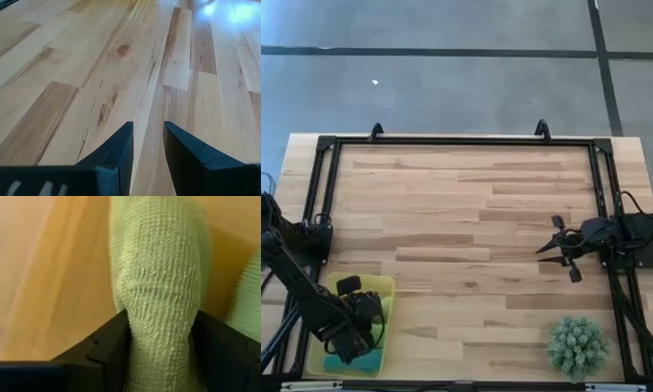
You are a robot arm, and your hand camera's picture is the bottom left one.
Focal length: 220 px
you need to point at the rolled lime green towel at (x=157, y=248) - up or down in your camera picture?
up

side-to-side offset of the rolled lime green towel at (x=157, y=248) from fingertips
(Unit: mm)
5 mm left

